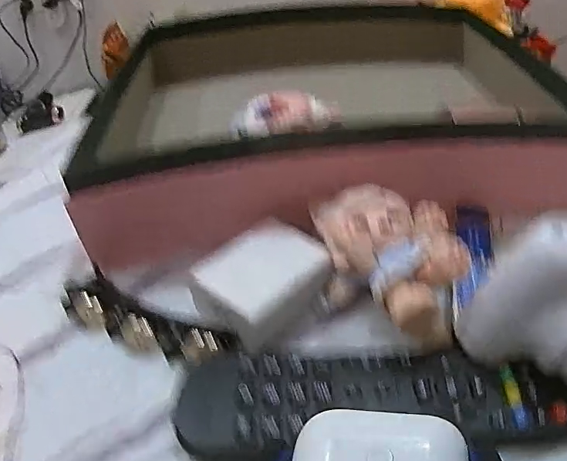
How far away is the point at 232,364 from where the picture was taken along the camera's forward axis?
0.17 metres

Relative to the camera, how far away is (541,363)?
0.15m

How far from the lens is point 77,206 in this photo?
21.2cm

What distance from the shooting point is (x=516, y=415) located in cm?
14.1

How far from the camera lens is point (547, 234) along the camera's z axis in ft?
0.47

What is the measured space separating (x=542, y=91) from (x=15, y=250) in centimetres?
34.4

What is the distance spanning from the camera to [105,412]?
16.7 cm

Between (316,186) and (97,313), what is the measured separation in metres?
0.11

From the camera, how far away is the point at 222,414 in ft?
0.49

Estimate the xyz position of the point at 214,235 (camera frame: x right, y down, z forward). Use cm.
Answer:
(-3.4, 0.2, 23.0)

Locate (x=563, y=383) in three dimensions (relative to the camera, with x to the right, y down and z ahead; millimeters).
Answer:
(104, 54, 148)

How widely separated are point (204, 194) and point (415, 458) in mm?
154

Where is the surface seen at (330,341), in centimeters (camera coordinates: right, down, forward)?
(1.9, 4.4, 18.6)

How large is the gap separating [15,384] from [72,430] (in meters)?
0.04

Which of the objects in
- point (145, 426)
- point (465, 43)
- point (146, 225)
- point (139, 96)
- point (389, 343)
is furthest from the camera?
point (465, 43)

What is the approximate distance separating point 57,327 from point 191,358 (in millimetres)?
75

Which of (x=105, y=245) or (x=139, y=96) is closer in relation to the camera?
(x=105, y=245)

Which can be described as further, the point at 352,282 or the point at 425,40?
the point at 425,40

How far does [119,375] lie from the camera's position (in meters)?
0.18

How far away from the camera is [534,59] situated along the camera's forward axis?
0.28m

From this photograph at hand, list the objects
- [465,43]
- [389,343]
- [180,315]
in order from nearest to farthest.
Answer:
[389,343] → [180,315] → [465,43]

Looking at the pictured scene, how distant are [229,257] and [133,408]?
0.240 feet
